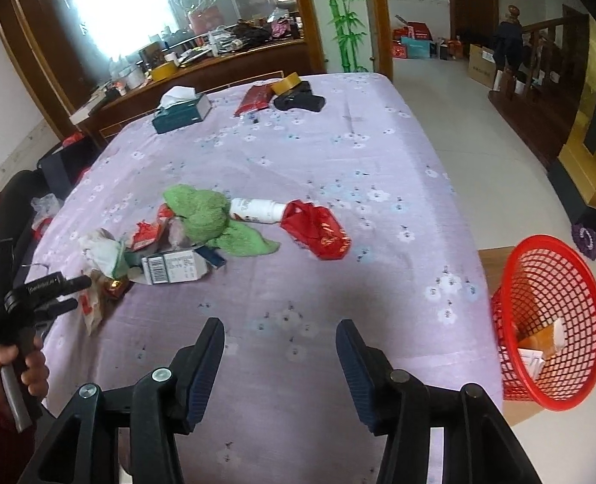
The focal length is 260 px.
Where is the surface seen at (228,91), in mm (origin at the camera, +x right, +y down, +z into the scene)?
(-197, -449, 668)

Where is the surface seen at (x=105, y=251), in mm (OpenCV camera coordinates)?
(-244, 8, 270)

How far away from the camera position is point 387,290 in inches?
10.06

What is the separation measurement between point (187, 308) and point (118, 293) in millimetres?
117

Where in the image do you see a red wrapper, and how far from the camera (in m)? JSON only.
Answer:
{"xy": [318, 229], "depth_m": 0.291}

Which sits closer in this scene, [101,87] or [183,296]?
[183,296]

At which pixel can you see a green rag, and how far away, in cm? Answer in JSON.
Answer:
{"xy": [207, 221], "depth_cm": 29.3}

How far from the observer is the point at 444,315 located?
0.22 meters

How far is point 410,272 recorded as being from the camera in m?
0.26

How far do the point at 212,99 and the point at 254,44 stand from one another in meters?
0.31

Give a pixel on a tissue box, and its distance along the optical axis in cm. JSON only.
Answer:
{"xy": [181, 112], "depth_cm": 56.1}

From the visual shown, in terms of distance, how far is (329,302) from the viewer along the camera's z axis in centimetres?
26.0

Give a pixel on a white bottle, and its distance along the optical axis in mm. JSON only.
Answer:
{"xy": [258, 210], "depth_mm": 323}

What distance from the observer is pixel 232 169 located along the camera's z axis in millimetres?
431

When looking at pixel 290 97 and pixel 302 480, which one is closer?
pixel 302 480

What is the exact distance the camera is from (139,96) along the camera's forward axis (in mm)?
825

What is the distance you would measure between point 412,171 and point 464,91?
284.9cm

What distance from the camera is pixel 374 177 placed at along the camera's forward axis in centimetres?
35.8

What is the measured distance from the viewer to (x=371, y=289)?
0.26 meters

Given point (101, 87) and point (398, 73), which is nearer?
point (101, 87)

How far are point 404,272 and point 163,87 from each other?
41.45 inches
